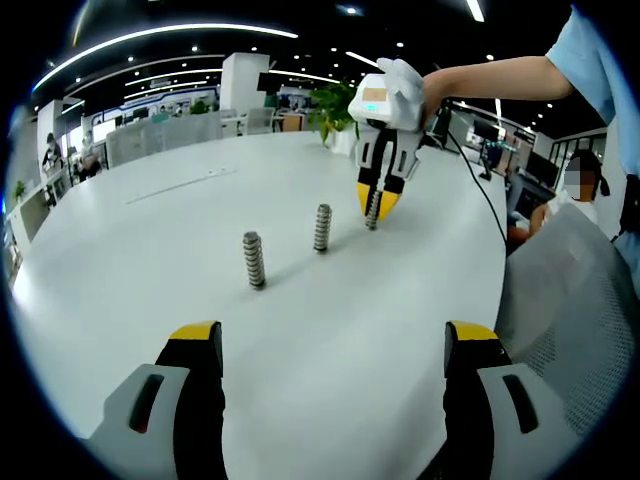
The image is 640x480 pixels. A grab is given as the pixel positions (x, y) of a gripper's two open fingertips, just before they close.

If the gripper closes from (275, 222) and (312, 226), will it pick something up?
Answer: No

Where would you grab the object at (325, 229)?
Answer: [[297, 230], [346, 231]]

